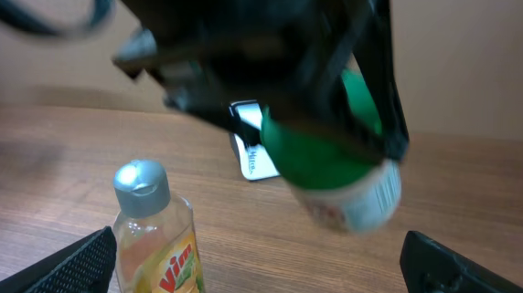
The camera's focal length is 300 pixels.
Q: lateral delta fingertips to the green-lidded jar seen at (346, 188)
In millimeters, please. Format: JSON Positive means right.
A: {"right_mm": 43}
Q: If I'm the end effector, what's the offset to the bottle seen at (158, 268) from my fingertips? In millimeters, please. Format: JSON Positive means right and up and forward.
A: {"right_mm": -65, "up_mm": -87, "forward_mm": 66}
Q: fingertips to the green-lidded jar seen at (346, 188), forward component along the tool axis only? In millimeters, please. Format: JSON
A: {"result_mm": 50}
